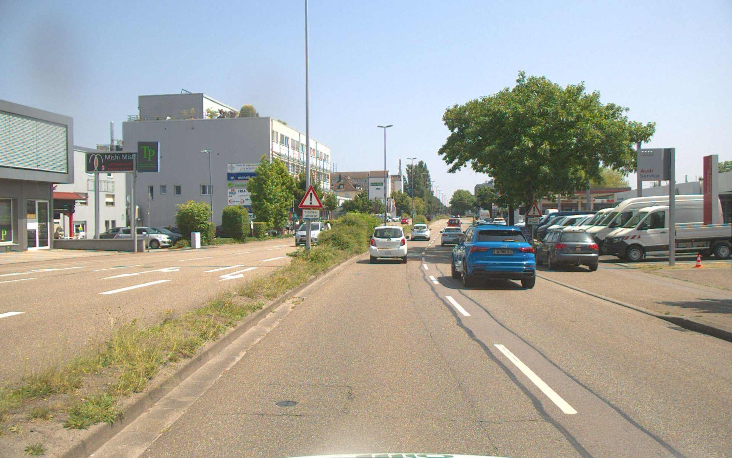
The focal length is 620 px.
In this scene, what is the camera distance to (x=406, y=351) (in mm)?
7631

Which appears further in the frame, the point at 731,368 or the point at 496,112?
the point at 496,112

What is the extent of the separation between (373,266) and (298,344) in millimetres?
16599

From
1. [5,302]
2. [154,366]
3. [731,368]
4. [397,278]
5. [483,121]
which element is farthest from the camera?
[483,121]

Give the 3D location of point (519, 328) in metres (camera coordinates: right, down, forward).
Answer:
(2.30, 1.53, 9.59)

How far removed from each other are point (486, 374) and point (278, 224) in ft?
190

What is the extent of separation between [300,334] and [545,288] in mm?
8948

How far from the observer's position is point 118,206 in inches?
2732

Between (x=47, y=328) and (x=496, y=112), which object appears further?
(x=496, y=112)

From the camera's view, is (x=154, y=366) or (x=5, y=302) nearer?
(x=154, y=366)

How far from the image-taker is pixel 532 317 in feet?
35.0

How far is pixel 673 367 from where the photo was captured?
691 cm

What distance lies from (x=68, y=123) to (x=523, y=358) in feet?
116

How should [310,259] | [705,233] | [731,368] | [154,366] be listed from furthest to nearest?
[705,233] → [310,259] → [731,368] → [154,366]

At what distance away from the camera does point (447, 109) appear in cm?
3759

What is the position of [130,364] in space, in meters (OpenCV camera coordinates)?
(-2.22, 1.22, 5.66)

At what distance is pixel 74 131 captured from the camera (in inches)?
1435

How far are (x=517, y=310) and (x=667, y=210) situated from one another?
1833 centimetres

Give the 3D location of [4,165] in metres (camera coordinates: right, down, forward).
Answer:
(-18.48, -2.89, 30.96)

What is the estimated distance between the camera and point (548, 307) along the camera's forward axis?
39.5 feet

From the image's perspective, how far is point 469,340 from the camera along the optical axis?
27.9ft

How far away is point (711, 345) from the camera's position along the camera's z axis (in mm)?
8350

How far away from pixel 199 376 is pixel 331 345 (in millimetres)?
2032
